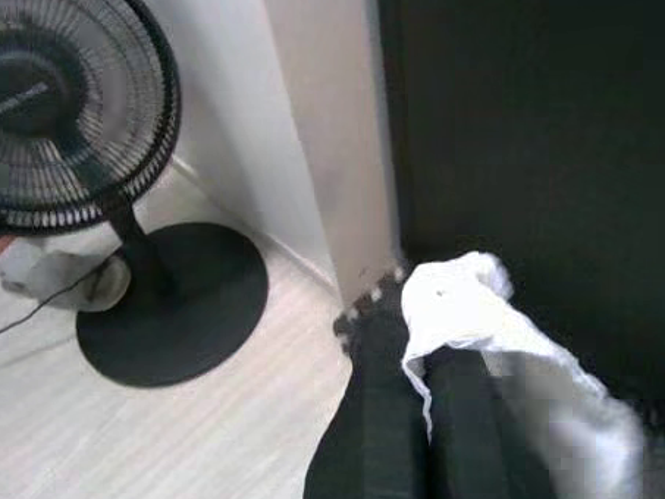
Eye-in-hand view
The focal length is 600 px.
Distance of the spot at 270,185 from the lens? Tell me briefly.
Close to 841 millimeters.
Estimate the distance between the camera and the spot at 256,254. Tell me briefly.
Estimated at 1027 millimeters.
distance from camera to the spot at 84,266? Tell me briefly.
I'd estimate 1029 millimeters.
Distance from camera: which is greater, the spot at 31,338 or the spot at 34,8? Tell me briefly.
It would be the spot at 31,338.
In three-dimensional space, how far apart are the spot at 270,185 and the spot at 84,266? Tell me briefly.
I'd say 396 millimeters.
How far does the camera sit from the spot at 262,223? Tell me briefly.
About 984 millimeters from the camera.
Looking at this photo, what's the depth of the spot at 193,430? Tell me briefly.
About 894 millimeters.
